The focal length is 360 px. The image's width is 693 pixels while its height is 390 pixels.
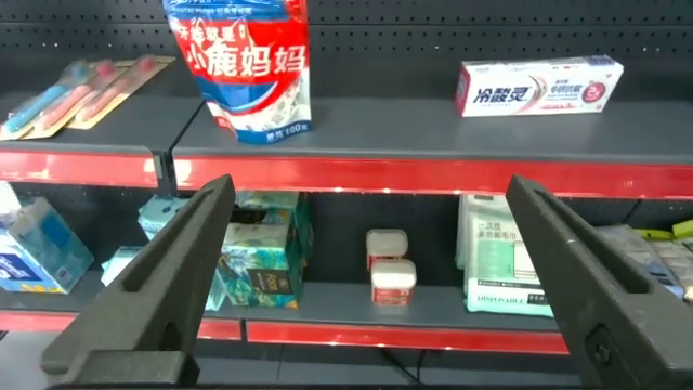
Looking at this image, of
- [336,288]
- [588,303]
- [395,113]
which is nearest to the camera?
[588,303]

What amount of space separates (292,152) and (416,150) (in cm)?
14.5

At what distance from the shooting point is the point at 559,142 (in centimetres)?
41.1

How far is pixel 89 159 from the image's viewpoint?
0.45 meters

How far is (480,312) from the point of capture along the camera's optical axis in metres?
0.71

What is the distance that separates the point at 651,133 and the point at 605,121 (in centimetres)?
4.8

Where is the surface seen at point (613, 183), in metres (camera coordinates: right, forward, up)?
(0.300, 0.394, 0.020)

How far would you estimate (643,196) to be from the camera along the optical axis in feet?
1.30

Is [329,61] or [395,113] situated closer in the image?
[395,113]

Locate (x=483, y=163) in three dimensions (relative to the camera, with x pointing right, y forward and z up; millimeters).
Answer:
(154, 397, 44)

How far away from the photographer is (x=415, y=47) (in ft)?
2.02

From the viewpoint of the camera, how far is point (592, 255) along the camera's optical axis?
0.09 meters

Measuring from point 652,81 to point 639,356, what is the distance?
2.139 ft

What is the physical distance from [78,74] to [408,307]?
73.8 cm

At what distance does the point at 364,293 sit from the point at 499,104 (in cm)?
46.3

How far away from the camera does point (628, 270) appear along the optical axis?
84 mm

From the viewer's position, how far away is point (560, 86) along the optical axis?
1.438 ft

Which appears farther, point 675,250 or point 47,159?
point 675,250

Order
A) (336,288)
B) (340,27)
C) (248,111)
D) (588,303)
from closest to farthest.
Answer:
(588,303)
(248,111)
(340,27)
(336,288)

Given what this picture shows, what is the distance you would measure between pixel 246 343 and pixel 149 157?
0.79 meters

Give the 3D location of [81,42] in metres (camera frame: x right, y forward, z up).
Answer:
(-0.506, 0.665, 0.304)

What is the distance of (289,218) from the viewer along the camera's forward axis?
2.101ft

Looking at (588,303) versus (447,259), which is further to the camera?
(447,259)
